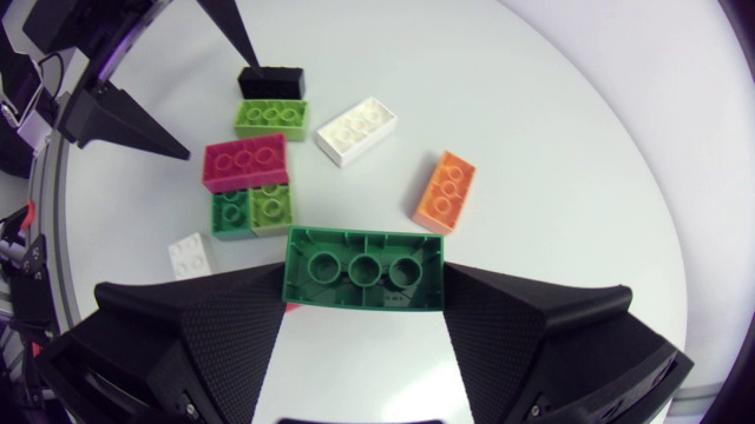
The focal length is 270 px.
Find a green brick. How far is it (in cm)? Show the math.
Location: (358, 270)
Opposite edges: (285, 265), (443, 274)
Apparent span = √((443 - 285)² + (274 - 265)²) = 158 px
Physical span ≈ 6.5 cm
Distance from the camera = focal length × physical span / apparent span = 270 × 6.5 / 158 = 11.1 cm
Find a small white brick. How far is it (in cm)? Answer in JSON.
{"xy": [352, 133], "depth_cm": 21.4}
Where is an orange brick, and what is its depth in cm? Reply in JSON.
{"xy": [441, 201], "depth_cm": 20.1}
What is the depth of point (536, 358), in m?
0.046
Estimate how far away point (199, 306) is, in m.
0.050
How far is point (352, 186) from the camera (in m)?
0.218
